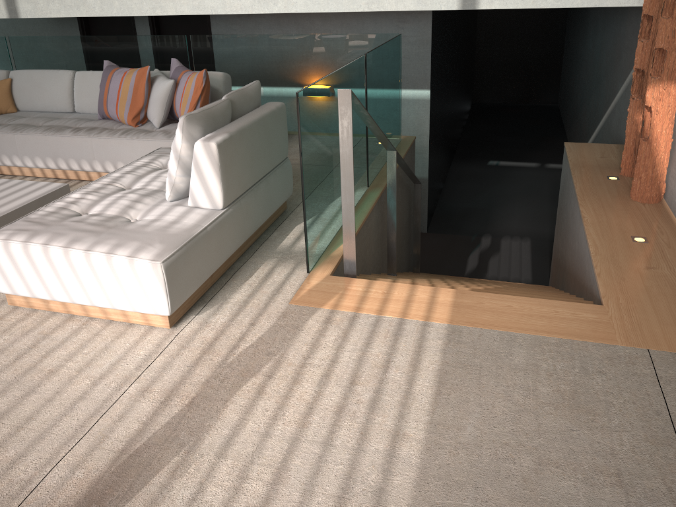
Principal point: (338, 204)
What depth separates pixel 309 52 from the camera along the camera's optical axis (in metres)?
5.54

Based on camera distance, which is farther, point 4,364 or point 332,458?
point 4,364

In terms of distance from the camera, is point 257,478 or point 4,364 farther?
point 4,364

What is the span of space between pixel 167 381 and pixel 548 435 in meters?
1.45

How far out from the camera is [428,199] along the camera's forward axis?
23.0ft

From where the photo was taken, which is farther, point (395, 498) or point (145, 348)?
point (145, 348)

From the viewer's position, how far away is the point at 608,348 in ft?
8.02

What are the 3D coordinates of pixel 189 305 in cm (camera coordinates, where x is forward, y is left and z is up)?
(283, 72, -49)

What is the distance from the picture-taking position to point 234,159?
309 centimetres

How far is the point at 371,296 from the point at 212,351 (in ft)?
2.70

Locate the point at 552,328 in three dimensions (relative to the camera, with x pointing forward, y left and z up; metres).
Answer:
(2.59, -0.95, -0.55)

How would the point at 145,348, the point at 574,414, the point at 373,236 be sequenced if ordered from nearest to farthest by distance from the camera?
1. the point at 574,414
2. the point at 145,348
3. the point at 373,236

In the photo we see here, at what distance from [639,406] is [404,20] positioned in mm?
5018

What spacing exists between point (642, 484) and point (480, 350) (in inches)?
30.9

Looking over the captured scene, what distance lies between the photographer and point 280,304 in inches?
113

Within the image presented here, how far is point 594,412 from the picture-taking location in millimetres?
2101

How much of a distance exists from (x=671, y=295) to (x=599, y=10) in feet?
20.0

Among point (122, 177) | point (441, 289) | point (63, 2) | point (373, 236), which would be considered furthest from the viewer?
point (63, 2)

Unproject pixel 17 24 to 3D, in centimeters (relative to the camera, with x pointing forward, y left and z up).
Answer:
(772, 424, 239)

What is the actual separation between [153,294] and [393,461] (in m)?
1.27

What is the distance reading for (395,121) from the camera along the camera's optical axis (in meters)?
5.19

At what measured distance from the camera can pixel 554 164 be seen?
9420mm

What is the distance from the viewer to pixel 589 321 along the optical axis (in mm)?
2633
